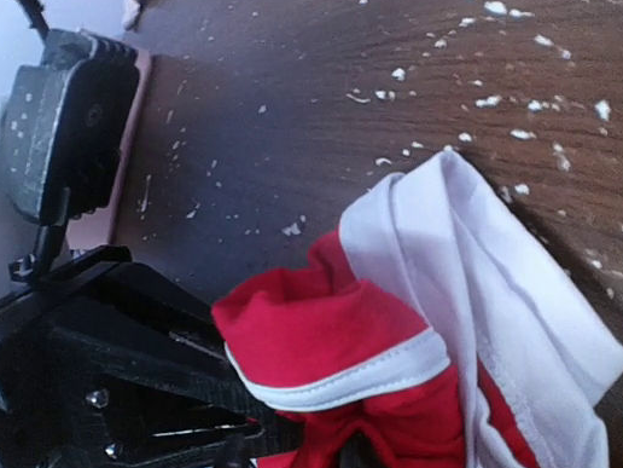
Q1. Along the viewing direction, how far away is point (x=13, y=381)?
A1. About 8 centimetres.

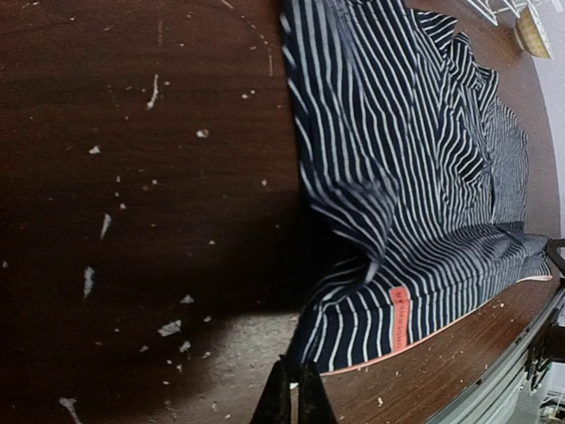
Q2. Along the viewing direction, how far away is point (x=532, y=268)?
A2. About 24 centimetres.

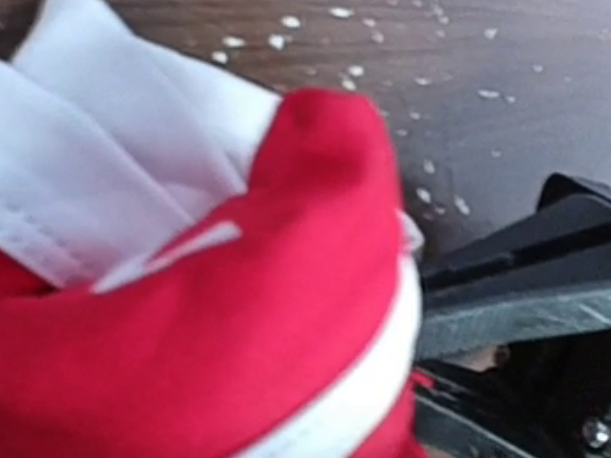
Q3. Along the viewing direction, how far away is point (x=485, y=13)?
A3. About 18 centimetres.

